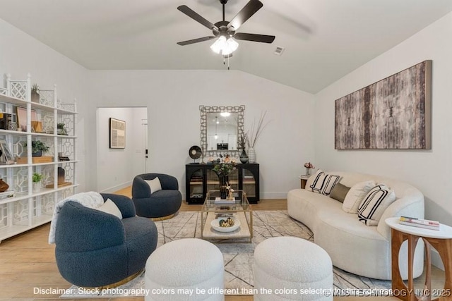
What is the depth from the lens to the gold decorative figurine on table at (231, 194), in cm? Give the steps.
Edges: (230, 185), (230, 200)
Real size across the line of sight ~ 21.6 cm
Size in pixels = 200 - 185 = 15 px
Focal length ~ 210 px
Depth = focal length * real size / size in pixels = 210 * 21.6 / 15 = 302.4 cm
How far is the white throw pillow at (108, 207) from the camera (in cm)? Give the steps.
Edges: (97, 208), (122, 218)
Real size across the line of sight ~ 28.0 cm
Size in pixels = sqrt((122 - 97)**2 + (218 - 208)**2) = 27 px
Depth = focal length * real size / size in pixels = 210 * 28.0 / 27 = 217.8 cm
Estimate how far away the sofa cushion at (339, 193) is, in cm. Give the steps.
Edges: (343, 184), (335, 200)
Real size across the line of sight ~ 25.0 cm
Size in pixels = sqrt((343 - 335)**2 + (200 - 184)**2) = 18 px
Depth = focal length * real size / size in pixels = 210 * 25.0 / 18 = 291.7 cm
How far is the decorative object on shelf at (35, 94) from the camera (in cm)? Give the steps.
Edges: (35, 83), (35, 102)
Real size across the line of sight ~ 28.3 cm
Size in pixels = 102 - 83 = 19 px
Depth = focal length * real size / size in pixels = 210 * 28.3 / 19 = 312.8 cm
